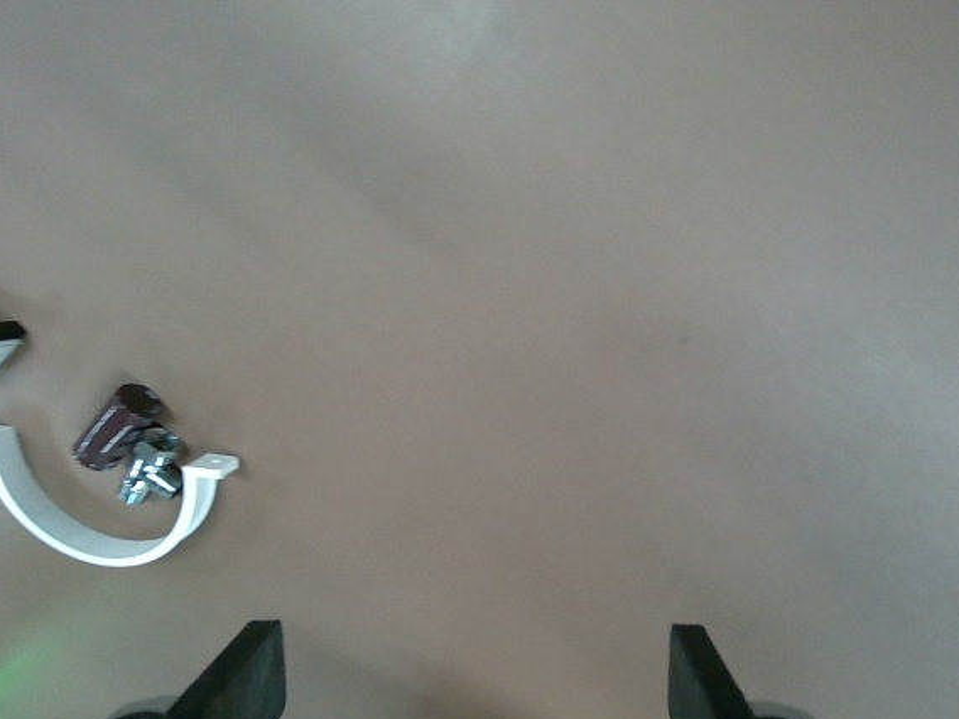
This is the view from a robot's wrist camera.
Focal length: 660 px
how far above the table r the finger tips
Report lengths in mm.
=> 253 mm
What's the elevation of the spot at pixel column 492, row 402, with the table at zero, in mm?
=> 0 mm
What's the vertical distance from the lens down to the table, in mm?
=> 384 mm
